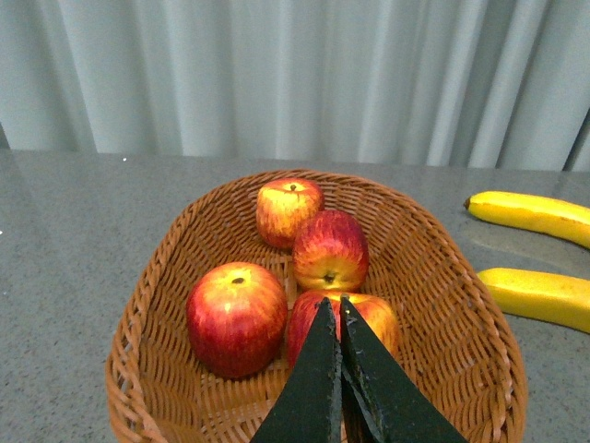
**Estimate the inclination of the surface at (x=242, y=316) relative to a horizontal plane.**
40 deg.

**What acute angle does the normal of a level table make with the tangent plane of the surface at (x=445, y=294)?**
27 deg.

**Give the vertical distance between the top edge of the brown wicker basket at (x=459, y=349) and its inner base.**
5.8 cm.

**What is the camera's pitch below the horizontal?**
30 deg.

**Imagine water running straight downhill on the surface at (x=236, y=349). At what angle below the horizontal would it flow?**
85 deg.

